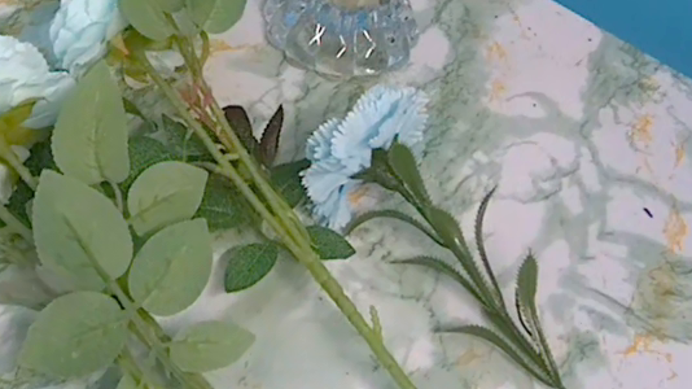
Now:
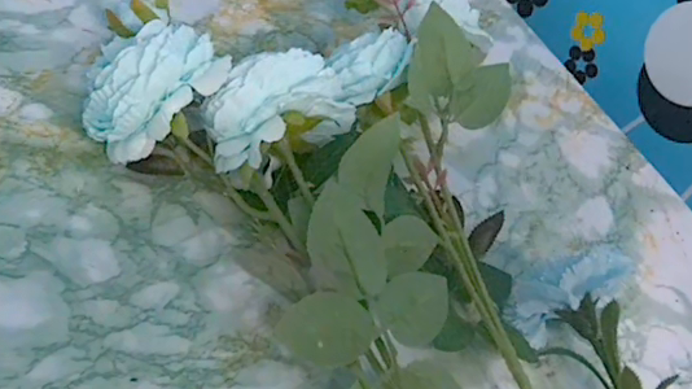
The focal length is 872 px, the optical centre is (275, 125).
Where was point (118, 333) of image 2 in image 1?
out of view
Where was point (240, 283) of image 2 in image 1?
out of view
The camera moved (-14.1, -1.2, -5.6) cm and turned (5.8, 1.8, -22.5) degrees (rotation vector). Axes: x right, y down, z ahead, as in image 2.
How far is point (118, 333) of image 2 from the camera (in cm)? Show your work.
In image 1: out of view, so can't triangulate
Depth by eye ≈ 36.6 cm
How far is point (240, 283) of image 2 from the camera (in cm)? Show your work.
In image 1: out of view, so can't triangulate
Depth by eye ≈ 41.2 cm
